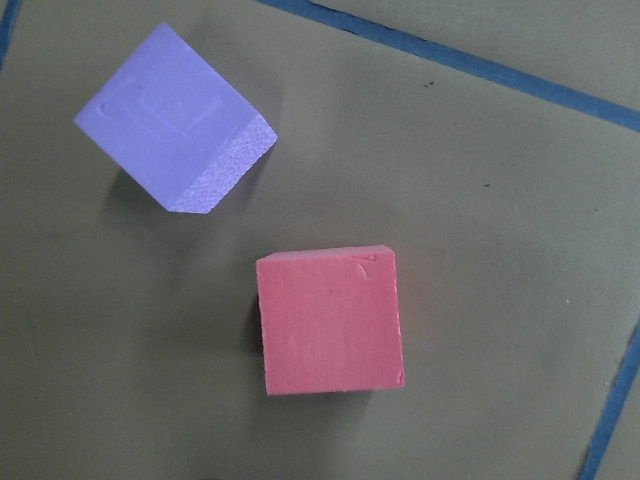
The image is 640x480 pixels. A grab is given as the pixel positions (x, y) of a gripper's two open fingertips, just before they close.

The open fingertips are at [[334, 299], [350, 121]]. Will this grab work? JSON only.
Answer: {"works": false, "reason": "finger_hits_object"}

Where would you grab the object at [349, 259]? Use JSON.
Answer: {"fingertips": [[249, 316], [415, 305]]}

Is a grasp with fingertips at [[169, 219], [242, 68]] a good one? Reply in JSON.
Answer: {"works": true}

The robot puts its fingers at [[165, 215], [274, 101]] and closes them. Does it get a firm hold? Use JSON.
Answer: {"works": true}

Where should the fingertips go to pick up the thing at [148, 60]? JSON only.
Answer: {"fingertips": [[135, 193], [248, 72]]}

